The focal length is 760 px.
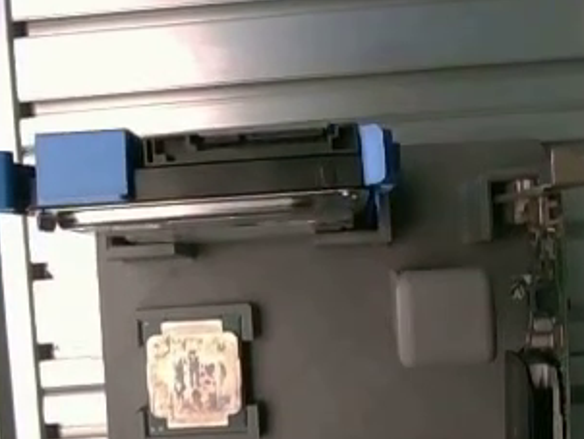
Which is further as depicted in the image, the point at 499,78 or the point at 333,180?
the point at 499,78

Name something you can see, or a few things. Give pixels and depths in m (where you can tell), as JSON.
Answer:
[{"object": "CPU", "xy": [198, 374], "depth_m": 0.349}, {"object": "hard drive", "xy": [205, 167], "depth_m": 0.220}, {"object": "metal bracket", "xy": [526, 205]}]

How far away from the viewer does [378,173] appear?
0.205 metres

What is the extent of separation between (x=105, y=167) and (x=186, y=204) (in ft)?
0.080

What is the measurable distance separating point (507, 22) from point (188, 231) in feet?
0.643

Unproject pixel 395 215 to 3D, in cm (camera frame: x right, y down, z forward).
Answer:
(4.9, -0.2, 36.0)

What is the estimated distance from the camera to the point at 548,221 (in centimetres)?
27.9

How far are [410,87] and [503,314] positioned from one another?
11.7cm

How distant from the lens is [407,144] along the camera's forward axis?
14.55 inches

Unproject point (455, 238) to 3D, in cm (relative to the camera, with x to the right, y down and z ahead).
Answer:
(7.7, 0.9, 35.7)

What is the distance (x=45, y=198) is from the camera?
21.8cm

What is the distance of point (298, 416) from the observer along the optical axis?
1.170 ft

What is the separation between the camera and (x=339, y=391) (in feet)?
1.169

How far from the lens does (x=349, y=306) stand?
35.9cm

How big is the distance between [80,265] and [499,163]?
20.9 centimetres

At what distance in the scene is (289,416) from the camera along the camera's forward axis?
35.7 cm

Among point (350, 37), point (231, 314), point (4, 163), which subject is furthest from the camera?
point (350, 37)

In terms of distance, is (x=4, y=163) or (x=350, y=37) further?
(x=350, y=37)
